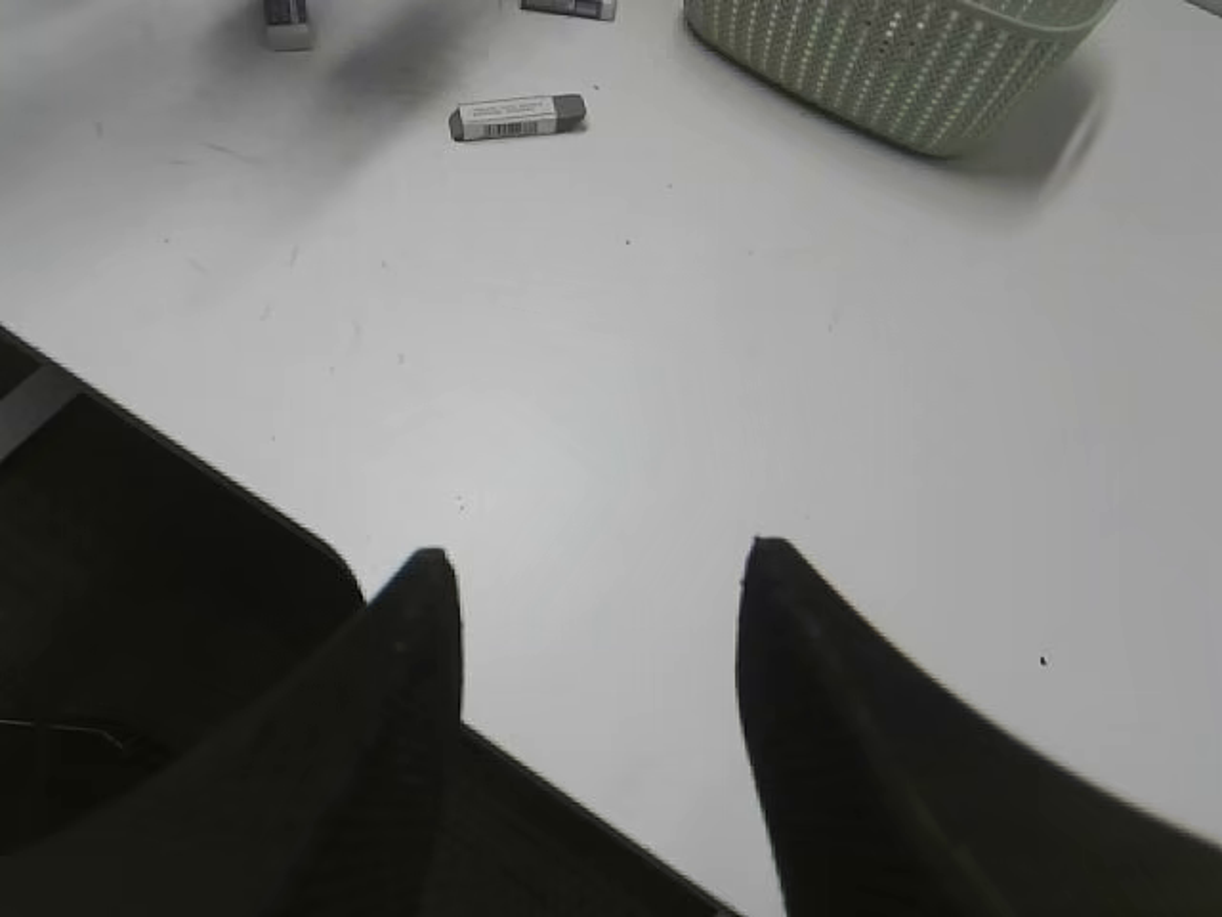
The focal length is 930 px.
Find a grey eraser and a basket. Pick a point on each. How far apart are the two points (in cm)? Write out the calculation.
Grey eraser: pixel (518, 119), depth ≈ 43.9 cm
Basket: pixel (898, 58), depth ≈ 42.3 cm
Difference across the image ≈ 17.3 cm
Depth difference = 43.9 - 42.3 = 1.6 cm
Total distance = √(difference across the image² + depth difference²) = √(17.3² + 1.6²) = 17.4 cm
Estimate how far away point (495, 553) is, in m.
0.343
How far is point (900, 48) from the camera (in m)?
0.419
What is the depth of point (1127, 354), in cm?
42.1
